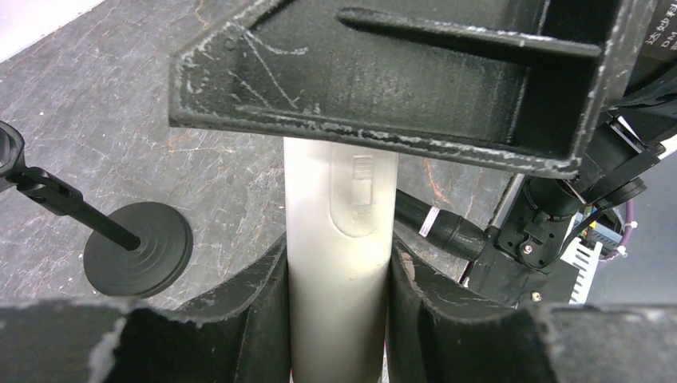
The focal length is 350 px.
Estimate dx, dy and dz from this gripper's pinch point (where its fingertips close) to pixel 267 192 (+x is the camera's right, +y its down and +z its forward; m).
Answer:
(-0.094, -0.018, 0.282)

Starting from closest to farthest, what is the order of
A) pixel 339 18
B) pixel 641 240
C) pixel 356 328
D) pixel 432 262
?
1. pixel 339 18
2. pixel 356 328
3. pixel 432 262
4. pixel 641 240

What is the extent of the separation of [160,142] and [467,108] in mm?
469

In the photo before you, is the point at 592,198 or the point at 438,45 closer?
the point at 438,45

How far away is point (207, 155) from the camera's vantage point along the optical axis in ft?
1.475

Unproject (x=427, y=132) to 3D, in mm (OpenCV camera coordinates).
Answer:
(18, -13, 73)

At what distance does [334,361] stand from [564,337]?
96 mm

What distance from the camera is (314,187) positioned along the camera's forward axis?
0.329 feet

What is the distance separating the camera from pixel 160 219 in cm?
38.8

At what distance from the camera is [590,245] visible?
1.399 ft

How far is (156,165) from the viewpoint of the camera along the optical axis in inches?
17.26

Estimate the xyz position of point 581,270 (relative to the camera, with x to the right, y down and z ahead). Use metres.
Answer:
(0.284, 0.093, 0.409)

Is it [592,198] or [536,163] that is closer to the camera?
[536,163]

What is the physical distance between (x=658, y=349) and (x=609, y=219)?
51.3 centimetres

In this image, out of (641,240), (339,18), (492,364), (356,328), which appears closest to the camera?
(492,364)

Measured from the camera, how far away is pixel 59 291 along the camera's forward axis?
36.4 cm

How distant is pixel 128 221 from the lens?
38.4cm

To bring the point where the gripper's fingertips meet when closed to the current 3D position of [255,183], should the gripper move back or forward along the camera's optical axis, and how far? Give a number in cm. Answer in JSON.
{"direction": "forward", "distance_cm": 28.7}

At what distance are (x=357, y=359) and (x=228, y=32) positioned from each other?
0.344ft

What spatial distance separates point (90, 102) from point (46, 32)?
0.173 meters

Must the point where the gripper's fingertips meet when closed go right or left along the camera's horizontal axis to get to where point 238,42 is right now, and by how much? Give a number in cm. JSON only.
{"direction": "left", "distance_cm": 1.7}

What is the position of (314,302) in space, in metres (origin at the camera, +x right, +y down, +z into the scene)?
(-0.009, 0.035, 0.111)

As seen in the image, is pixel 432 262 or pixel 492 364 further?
pixel 432 262

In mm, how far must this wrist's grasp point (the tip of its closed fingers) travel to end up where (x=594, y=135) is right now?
306

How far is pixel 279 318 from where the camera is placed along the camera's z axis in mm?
93

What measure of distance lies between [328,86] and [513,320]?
0.050m

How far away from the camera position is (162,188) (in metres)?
0.425
